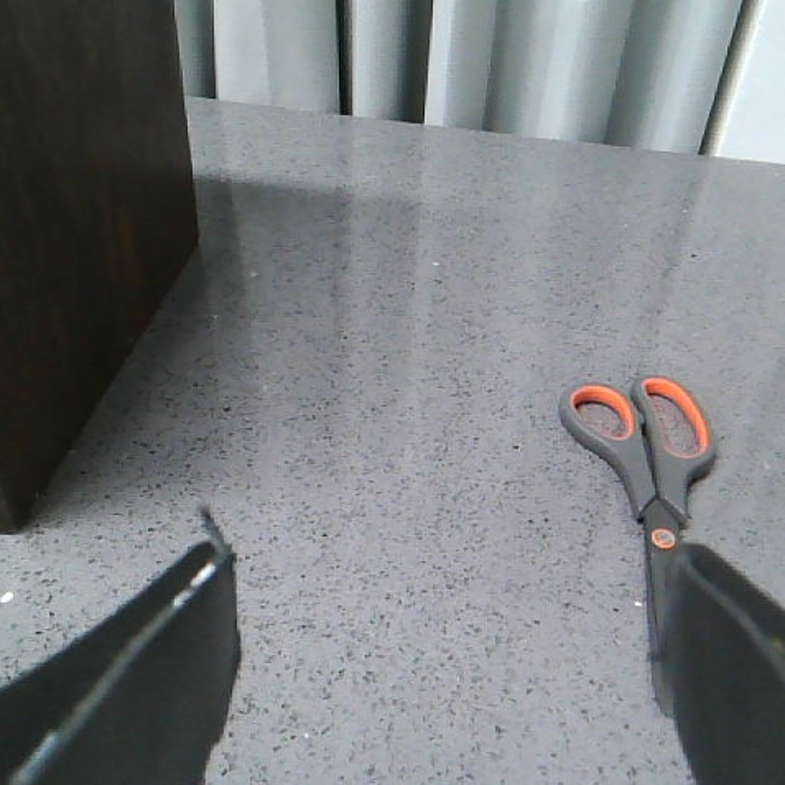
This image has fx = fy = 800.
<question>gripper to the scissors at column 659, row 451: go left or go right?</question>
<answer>right</answer>
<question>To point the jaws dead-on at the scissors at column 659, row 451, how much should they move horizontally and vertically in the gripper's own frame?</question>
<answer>102 millimetres to the right, 106 millimetres down</answer>
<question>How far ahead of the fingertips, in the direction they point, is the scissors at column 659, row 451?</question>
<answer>265 millimetres</answer>
